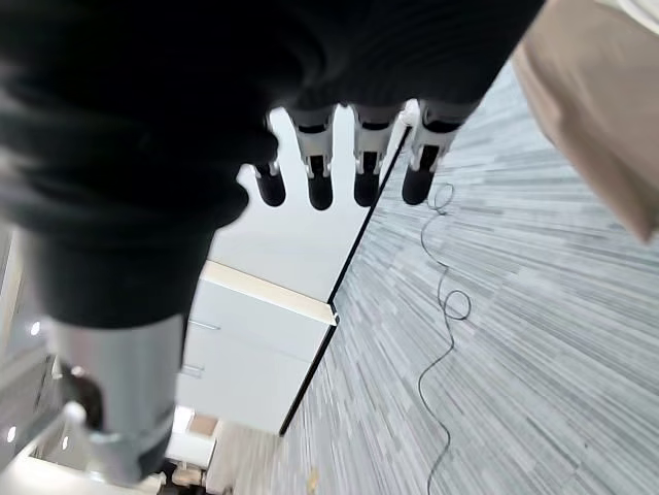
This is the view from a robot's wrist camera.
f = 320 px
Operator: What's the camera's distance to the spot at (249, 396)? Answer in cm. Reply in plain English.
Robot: From the lens, the spot at (249, 396) is about 223.4 cm away.
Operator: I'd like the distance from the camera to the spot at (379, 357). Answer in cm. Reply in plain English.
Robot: The spot at (379, 357) has a depth from the camera of 148.4 cm.
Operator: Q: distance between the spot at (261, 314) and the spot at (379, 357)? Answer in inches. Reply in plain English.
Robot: A straight line from the spot at (261, 314) to the spot at (379, 357) would be 35.9 in long.
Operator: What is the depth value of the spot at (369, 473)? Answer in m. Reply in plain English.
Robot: The spot at (369, 473) lies at roughly 1.217 m from the camera.
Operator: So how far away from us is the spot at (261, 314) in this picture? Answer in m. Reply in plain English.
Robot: The camera sees the spot at (261, 314) at a depth of 2.123 m.
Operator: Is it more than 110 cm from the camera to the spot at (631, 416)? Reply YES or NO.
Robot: NO
